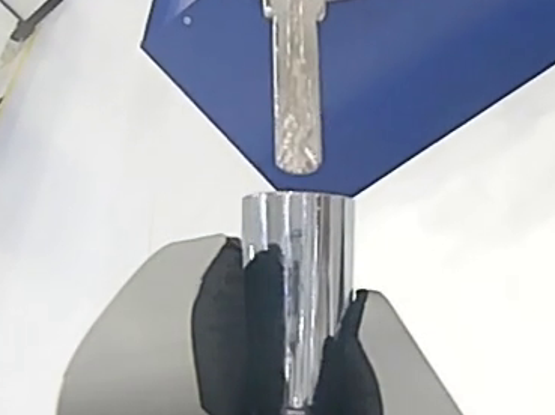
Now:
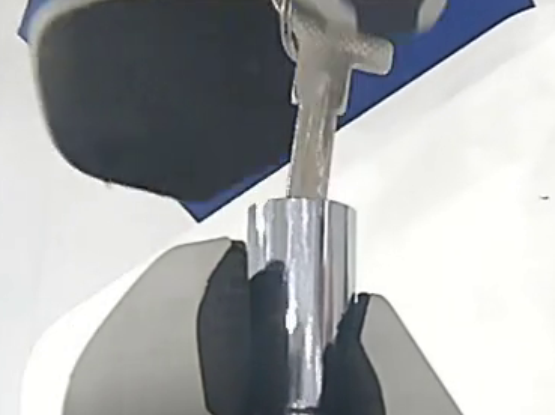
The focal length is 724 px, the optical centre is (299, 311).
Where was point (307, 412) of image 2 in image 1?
moved
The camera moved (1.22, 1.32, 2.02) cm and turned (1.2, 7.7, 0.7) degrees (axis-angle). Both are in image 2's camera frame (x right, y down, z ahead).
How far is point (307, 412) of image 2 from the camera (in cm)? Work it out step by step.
Match in image 1: it moved, so can't triangulate
Estimated depth ≈ 11.3 cm
